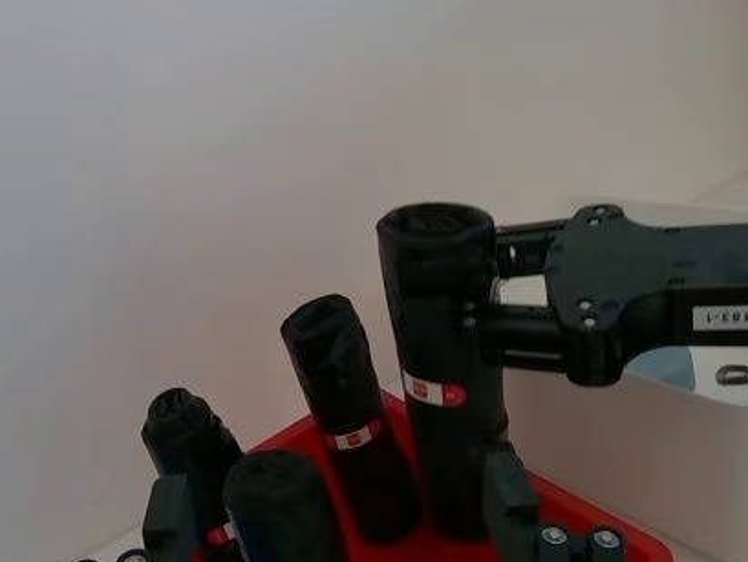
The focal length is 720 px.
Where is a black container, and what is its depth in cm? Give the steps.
Location: (324, 334)
Endpoints: (320, 433), (382, 409)
Apparent size = √((382 − 320)² + (433 − 409)²) = 66 px
Real size ≈ 3.8 cm
Distance = focal length × real size / apparent size = 720 × 3.8 / 66 = 41.5 cm
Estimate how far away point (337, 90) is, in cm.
55.8
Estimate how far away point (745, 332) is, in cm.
23.5
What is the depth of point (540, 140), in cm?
66.9
